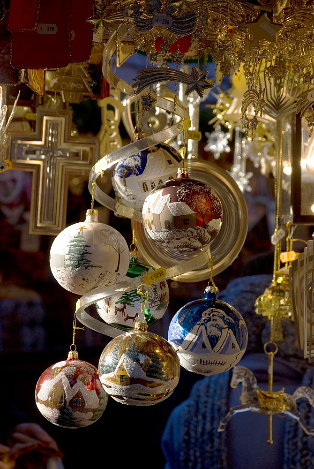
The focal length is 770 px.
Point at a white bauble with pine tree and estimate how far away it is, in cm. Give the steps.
Pixel: (88, 256)
Edges: (52, 271), (125, 240)
Span in pixels = √((125 − 52)² + (271 − 240)²) = 79 px
Actual span ≈ 7.5 cm
Distance from the camera = focal length × actual span / span in pixels = 770 × 7.5 / 79 = 73.1 cm
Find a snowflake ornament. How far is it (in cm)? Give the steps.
Pixel: (217, 142)
Edges: (216, 159), (218, 125)
Span in pixels = √((218 − 216)² + (159 − 125)²) = 34 px
Actual span ≈ 5.1 cm
Distance from the camera = focal length × actual span / span in pixels = 770 × 5.1 / 34 = 115.5 cm
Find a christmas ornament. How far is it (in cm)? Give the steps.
Pixel: (51, 165)
Edges: (46, 234), (57, 110)
Span in pixels = √((57 − 46)² + (234 − 110)²) = 124 px
Actual span ≈ 15.9 cm
Distance from the camera = focal length × actual span / span in pixels = 770 × 15.9 / 124 = 98.7 cm
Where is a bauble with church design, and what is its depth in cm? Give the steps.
Pixel: (208, 335)
Edges: (206, 288), (217, 372)
Span in pixels = √((217 − 206)² + (372 − 288)²) = 85 px
Actual span ≈ 8.2 cm
Distance from the camera = focal length × actual span / span in pixels = 770 × 8.2 / 85 = 74.3 cm
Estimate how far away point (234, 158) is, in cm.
117.7
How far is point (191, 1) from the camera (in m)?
0.732
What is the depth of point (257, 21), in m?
0.746
